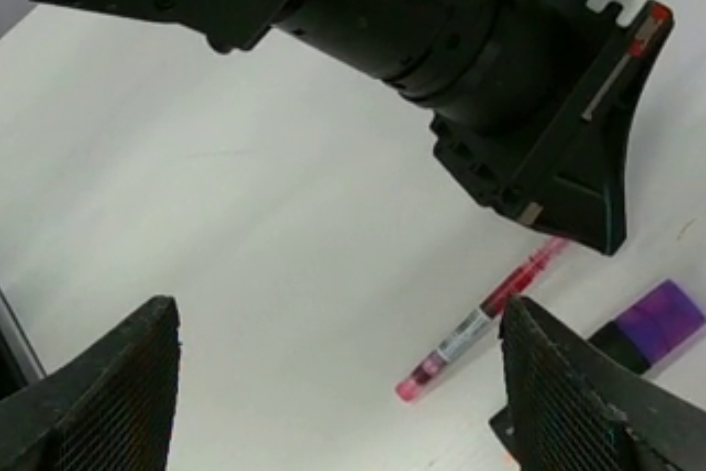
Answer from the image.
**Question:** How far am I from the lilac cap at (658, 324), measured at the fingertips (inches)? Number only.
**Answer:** 10.6

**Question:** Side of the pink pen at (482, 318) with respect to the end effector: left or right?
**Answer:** right

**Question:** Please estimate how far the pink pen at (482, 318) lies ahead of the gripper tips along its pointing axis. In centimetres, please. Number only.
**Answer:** 14.9

